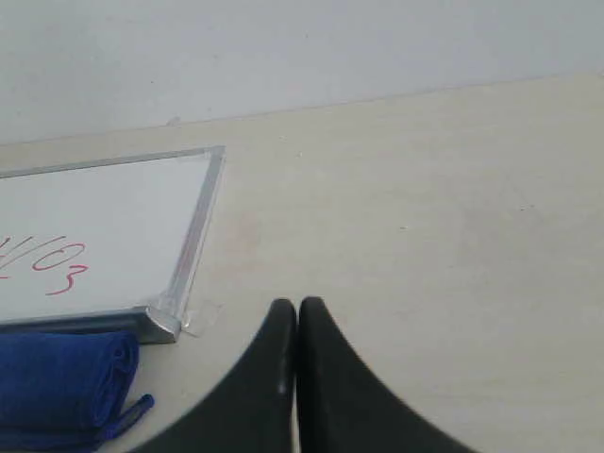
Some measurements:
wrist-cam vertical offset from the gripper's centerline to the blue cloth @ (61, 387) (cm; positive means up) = -13.0
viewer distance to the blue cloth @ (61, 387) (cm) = 28.5
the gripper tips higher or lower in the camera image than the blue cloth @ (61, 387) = higher
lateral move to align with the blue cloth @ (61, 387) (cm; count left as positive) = 14.3
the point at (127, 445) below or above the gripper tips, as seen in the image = below
